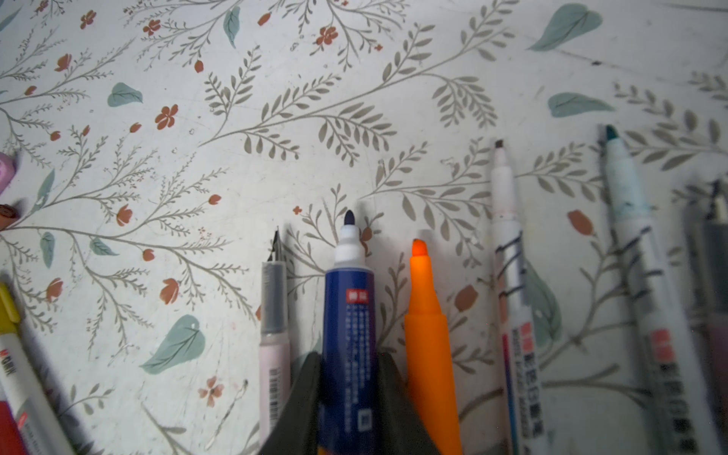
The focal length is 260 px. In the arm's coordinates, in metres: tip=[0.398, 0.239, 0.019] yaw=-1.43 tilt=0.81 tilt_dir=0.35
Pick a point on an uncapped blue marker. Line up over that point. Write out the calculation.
Uncapped blue marker: pixel (348, 299)
Spot straight below the gripper: (347, 367)
Error right in the image: about 0.003 m
Error up in the image: about 0.022 m
Image right, in the arm's axes = (cos(yaw), sin(yaw)) = (cos(-1.43), sin(-1.43)) = (0.140, -0.990)
Image up, in the arm's axes = (-sin(yaw), cos(yaw)) = (0.990, 0.140)
Move = error right * image right + error up * image up = 0.003 * (0.140, -0.990) + 0.022 * (0.990, 0.140) = (0.022, 0.000) m
Target = tip + move = (0.398, 0.239) + (0.022, 0.000) = (0.420, 0.239) m
Distance to move = sqrt(0.022^2 + 0.000^2) = 0.022 m
Lined up to begin with (within 0.02 m)? 0.022 >= 0.02, so no
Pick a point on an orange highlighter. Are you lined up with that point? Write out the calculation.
Orange highlighter: pixel (427, 315)
Spot straight below the gripper: (347, 367)
Error right in the image: about 0.030 m
Error up in the image: about 0.016 m
Image right, in the arm's axes = (cos(yaw), sin(yaw)) = (cos(-1.43), sin(-1.43)) = (0.140, -0.990)
Image up, in the arm's axes = (-sin(yaw), cos(yaw)) = (0.990, 0.140)
Move = error right * image right + error up * image up = 0.030 * (0.140, -0.990) + 0.016 * (0.990, 0.140) = (0.020, -0.027) m
Target = tip + move = (0.398, 0.239) + (0.020, -0.027) = (0.418, 0.212) m
Distance to move = sqrt(0.020^2 + (-0.027)^2) = 0.034 m
Lined up (within 0.02 m)? 0.034 >= 0.02, so no
